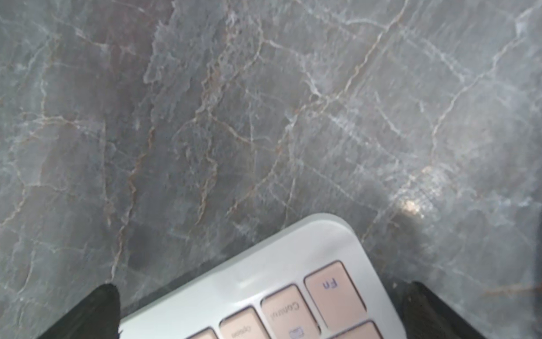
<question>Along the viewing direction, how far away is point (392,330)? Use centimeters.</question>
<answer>Roughly 10.6 centimeters.</answer>
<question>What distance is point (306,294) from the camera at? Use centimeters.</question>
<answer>Approximately 10.6 centimeters.</answer>
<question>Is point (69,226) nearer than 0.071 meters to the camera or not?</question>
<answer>no</answer>
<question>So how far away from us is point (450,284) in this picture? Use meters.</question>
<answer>Around 0.102 meters.</answer>
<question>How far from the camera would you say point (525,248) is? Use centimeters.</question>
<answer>Approximately 9.9 centimeters.</answer>
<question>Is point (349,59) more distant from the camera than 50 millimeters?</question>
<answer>yes</answer>
